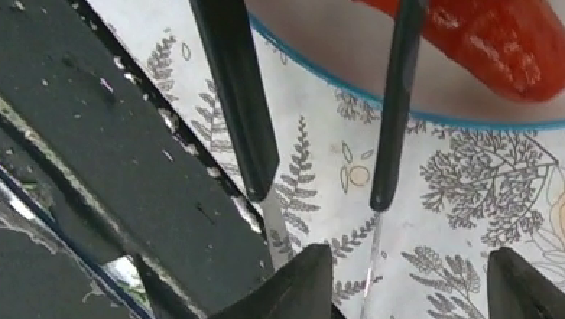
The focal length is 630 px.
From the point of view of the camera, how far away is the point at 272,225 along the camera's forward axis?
0.744ft

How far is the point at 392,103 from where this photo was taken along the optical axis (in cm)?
16.8

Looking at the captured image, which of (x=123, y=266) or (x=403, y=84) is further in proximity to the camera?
(x=123, y=266)

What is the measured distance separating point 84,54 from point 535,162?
148mm

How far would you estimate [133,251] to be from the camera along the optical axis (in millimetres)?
240

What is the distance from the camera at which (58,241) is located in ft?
0.784

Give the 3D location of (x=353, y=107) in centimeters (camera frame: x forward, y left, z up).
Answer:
(20.3, -2.3, 1.7)

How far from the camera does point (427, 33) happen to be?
0.516ft

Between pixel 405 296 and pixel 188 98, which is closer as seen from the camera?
pixel 188 98

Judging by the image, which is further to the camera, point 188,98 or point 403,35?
point 188,98

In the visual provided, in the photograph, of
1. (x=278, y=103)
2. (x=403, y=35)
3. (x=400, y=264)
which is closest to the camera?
(x=403, y=35)

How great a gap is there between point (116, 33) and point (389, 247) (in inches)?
4.48

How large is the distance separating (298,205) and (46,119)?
0.280 feet

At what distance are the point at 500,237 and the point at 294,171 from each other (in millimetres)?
78

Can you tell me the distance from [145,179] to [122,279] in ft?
0.143

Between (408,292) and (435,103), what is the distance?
0.087m

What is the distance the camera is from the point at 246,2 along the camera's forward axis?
0.560 feet

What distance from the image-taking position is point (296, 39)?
0.567 feet

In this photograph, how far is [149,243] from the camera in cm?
23.8

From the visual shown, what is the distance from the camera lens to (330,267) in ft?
0.482

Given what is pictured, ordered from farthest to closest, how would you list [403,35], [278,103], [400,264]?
[400,264] > [278,103] > [403,35]

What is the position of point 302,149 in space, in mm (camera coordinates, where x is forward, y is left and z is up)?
(212, -7, 3)

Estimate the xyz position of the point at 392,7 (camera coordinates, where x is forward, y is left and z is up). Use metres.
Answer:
(0.157, -0.028, 0.038)
